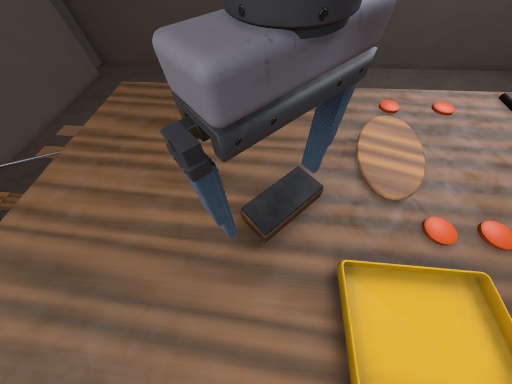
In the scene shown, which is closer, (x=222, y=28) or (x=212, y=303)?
(x=222, y=28)

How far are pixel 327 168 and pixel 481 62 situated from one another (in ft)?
9.164

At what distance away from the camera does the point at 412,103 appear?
457 millimetres

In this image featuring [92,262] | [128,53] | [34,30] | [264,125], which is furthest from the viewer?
[128,53]

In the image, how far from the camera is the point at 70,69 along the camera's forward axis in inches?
68.16

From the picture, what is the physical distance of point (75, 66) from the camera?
1.772 metres

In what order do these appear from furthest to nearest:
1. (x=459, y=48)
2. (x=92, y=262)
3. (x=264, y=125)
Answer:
(x=459, y=48) > (x=92, y=262) > (x=264, y=125)

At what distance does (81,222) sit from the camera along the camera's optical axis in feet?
1.016

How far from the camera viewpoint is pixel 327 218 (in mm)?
303

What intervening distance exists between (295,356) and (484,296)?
0.248 m

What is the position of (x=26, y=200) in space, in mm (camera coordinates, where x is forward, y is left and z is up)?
(335, 408, -15)

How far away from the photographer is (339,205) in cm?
31.5

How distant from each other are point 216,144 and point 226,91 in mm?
26

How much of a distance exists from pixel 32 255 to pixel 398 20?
8.525ft

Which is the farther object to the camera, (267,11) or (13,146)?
(13,146)

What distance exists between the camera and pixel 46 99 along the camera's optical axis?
156.5 centimetres

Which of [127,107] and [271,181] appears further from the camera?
[127,107]

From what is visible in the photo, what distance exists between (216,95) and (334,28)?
0.196 feet

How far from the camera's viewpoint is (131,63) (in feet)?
7.025

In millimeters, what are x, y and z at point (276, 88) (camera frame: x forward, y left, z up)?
(88, -10, 49)

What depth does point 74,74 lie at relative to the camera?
176.8cm

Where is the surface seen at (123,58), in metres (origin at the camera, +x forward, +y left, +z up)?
(2.104, 1.477, 1.488)

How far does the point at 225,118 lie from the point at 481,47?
295.4 cm
